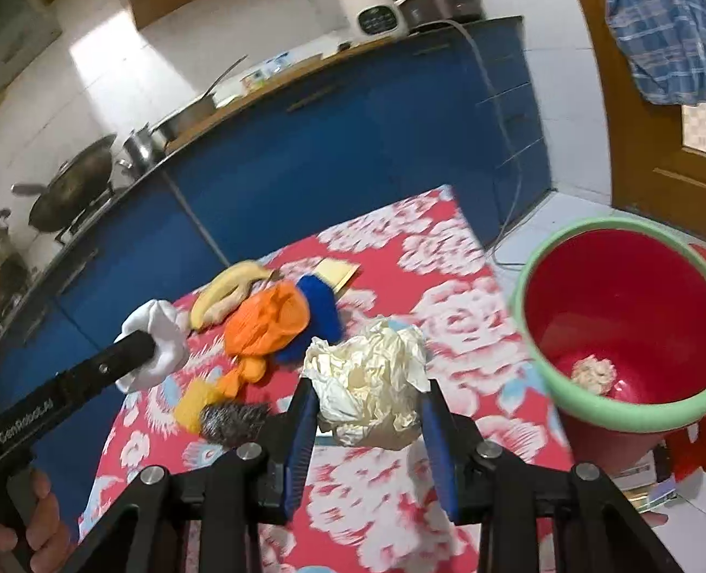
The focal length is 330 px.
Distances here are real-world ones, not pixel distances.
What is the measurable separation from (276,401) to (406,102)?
79.9cm

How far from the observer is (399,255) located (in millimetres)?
390

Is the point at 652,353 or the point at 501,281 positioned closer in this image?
the point at 652,353

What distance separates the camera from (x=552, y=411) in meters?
0.181

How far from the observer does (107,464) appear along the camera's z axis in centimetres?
32.6

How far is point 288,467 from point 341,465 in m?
0.172

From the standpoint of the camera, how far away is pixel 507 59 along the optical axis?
875 millimetres

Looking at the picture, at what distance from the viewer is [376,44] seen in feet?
2.162

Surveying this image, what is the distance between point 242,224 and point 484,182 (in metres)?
0.784

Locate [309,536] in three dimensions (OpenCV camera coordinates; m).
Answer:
(-0.033, 0.173, 0.183)

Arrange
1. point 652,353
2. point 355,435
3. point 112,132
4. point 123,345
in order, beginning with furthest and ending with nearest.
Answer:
point 112,132 > point 652,353 > point 123,345 > point 355,435

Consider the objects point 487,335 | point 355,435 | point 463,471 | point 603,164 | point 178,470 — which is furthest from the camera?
point 603,164

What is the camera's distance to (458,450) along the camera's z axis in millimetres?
74

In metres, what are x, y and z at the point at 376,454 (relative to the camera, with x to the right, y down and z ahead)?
(0.016, 0.119, 0.216)

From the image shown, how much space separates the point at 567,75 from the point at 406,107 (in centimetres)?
68.6

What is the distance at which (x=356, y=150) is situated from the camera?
774 millimetres

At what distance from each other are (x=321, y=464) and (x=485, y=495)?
0.194 metres

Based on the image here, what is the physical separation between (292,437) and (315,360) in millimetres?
39

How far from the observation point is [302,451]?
0.088 metres

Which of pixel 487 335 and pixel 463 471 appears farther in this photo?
pixel 487 335

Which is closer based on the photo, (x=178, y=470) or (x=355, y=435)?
(x=355, y=435)

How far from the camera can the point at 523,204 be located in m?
1.172

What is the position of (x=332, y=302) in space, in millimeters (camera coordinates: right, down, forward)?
(-19, 16, 320)
